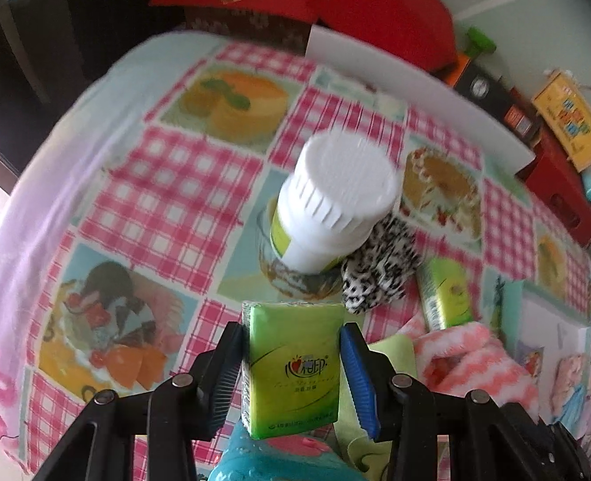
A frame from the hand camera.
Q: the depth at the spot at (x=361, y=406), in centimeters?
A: 7.8 cm.
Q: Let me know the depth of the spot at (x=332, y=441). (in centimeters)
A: 16.1 cm.
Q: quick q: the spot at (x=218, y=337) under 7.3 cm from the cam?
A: No.
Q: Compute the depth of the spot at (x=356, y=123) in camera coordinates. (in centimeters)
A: 26.9 cm.
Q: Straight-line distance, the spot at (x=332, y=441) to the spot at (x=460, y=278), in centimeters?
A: 17.2 cm.
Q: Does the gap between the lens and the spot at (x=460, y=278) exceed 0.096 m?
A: Yes.
